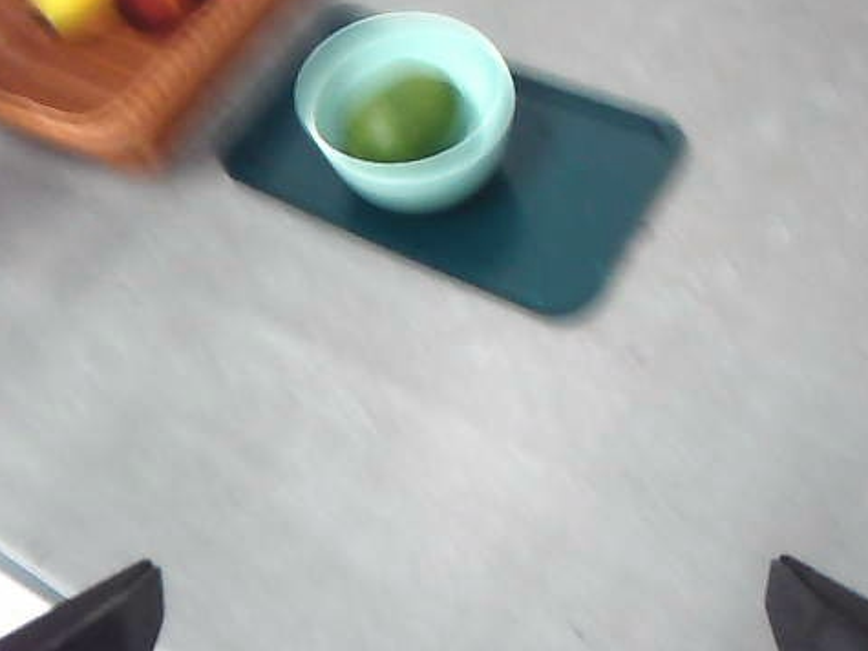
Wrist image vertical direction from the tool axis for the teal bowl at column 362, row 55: Up
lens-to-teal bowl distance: 499 millimetres
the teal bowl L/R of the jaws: Left
